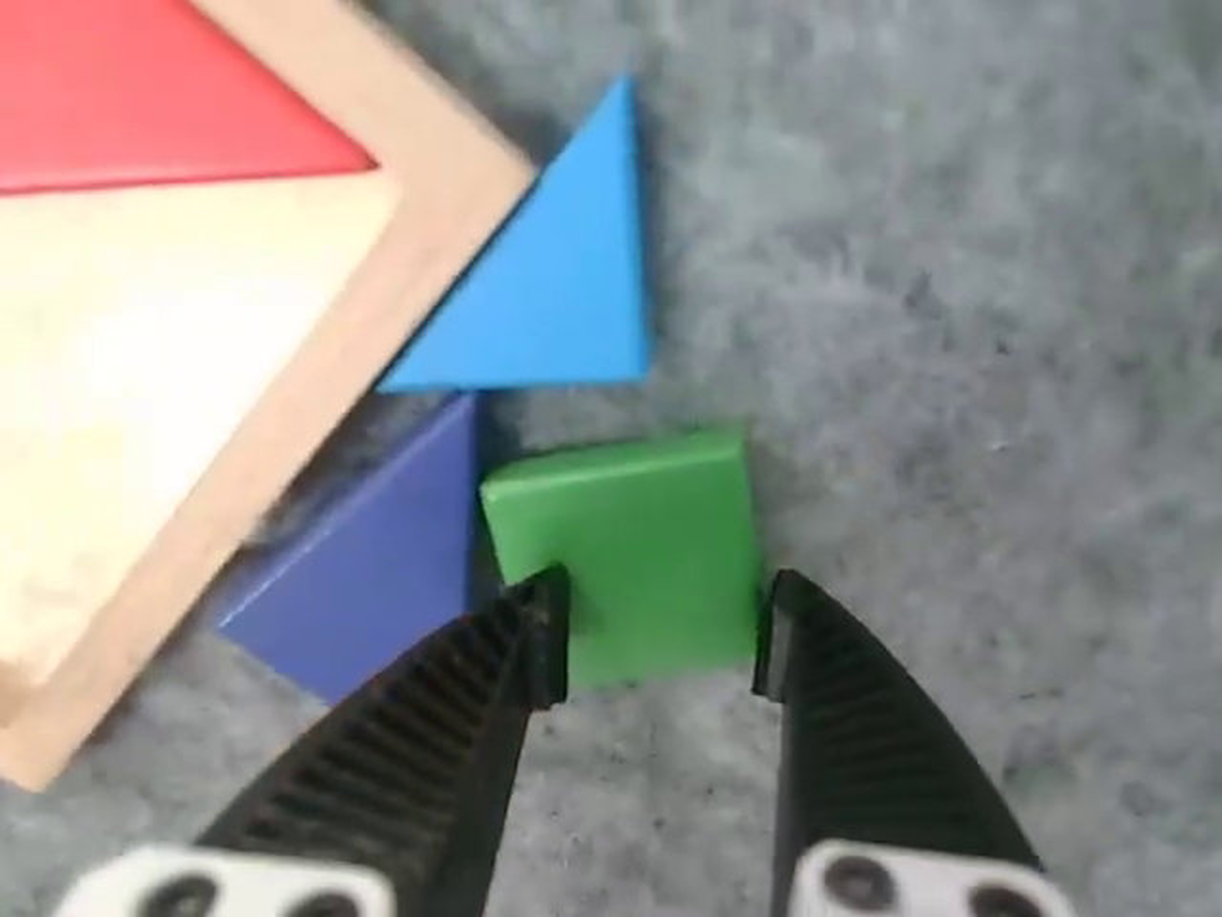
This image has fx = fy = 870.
Input: Is the green square narrow enough for fingers limited to a 80 millimetres opening? True or false?
Output: True
Input: To get the green square onto the blue triangle, is the required image direction down or up?
Output: Up
